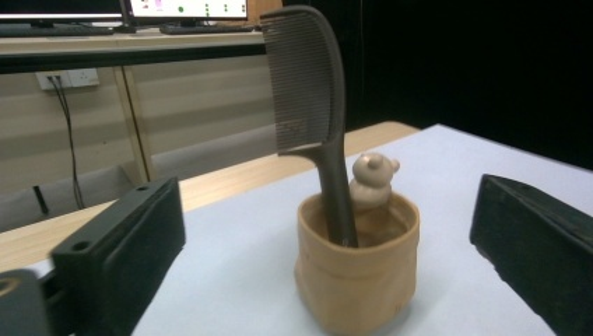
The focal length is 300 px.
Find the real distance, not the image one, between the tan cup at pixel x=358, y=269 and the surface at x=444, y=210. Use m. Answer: 0.203
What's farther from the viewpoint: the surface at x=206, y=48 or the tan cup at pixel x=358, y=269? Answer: surface at x=206, y=48
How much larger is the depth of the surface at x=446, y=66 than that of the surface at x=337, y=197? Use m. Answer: 0.885
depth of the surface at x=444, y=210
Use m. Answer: 0.323
